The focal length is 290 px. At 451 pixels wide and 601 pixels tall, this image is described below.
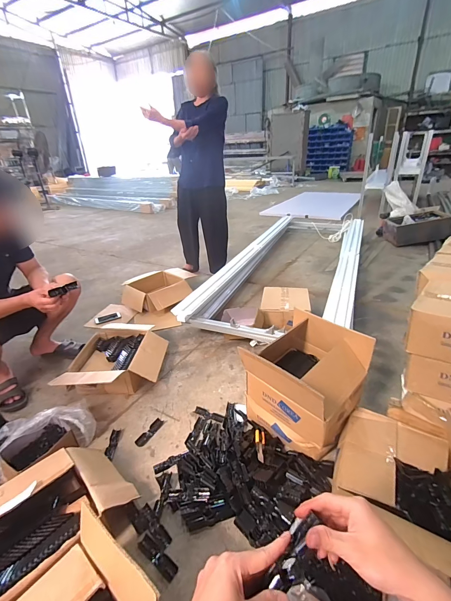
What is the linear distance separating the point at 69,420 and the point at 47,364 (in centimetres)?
60.4

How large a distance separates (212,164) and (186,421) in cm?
164.1

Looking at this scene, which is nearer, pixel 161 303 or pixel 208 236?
pixel 161 303

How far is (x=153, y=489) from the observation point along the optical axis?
0.922 meters

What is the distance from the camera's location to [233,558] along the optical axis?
34.3 cm

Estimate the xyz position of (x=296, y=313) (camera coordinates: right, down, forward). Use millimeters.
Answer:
(269, 48, 1114)

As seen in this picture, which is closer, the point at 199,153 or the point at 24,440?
the point at 24,440

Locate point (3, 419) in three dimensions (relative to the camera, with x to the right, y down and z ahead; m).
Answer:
(-0.884, 0.475, 1.174)

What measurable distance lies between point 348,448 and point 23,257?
1562 millimetres

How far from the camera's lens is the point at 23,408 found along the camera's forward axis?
4.155ft

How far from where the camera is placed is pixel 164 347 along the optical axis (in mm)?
1452

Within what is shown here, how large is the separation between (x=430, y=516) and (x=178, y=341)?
1.233 m

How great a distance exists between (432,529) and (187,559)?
1.993 ft

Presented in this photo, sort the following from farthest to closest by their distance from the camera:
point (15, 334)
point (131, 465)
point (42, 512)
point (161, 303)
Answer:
point (161, 303)
point (15, 334)
point (131, 465)
point (42, 512)

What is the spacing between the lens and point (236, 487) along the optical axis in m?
0.871

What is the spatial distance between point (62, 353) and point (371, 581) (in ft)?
5.352

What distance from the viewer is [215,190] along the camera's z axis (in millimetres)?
2076

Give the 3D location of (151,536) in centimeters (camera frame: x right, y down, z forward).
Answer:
(-20.2, 64.8, 80.8)

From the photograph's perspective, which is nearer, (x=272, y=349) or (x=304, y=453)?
(x=304, y=453)

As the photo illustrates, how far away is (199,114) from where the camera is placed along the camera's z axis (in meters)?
1.904

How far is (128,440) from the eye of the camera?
1090 millimetres

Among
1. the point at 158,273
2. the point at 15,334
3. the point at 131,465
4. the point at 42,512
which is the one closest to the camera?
the point at 42,512

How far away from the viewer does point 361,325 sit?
1718mm
